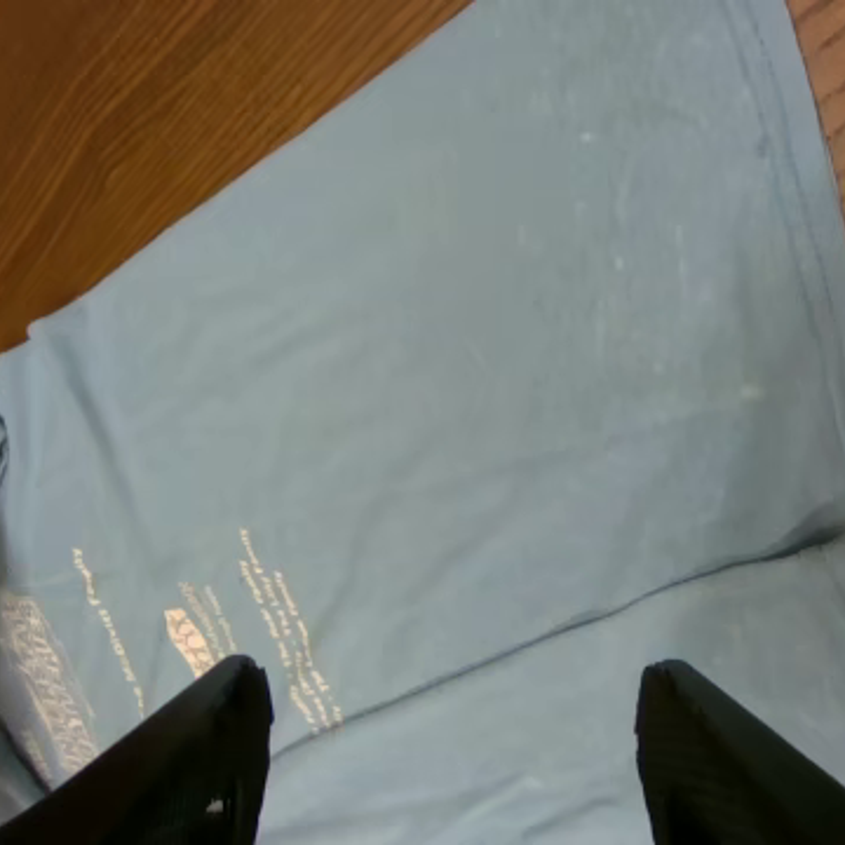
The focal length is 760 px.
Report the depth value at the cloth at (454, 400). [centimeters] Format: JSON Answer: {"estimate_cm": 28.2}
